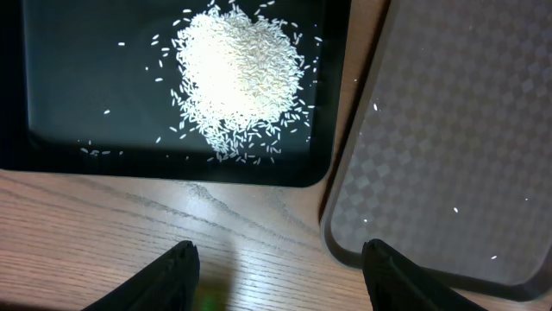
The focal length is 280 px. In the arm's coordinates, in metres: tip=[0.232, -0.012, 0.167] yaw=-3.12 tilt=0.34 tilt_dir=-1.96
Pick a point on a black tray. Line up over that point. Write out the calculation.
Black tray: pixel (79, 76)
Where the gripper would land: (251, 164)
Offset right in the picture ≈ -0.145 m
Offset up in the picture ≈ 0.079 m
Picture right, in the arm's axes = (cos(yaw), sin(yaw)) = (cos(-3.12), sin(-3.12)) = (-1.000, -0.022)
Picture up, in the arm's axes = (-sin(yaw), cos(yaw)) = (0.022, -1.000)
Move = offset right × picture right + offset up × picture up = -0.145 × (-1.000, -0.022) + 0.079 × (0.022, -1.000) = (0.147, -0.076) m
Goal = tip + move = (0.232, -0.012) + (0.147, -0.076) = (0.379, -0.088) m
Distance to move = √(0.147² + (-0.076)²) = 0.165 m
Already lined up (within 0.02 m)? 0.165 ≥ 0.02, so no
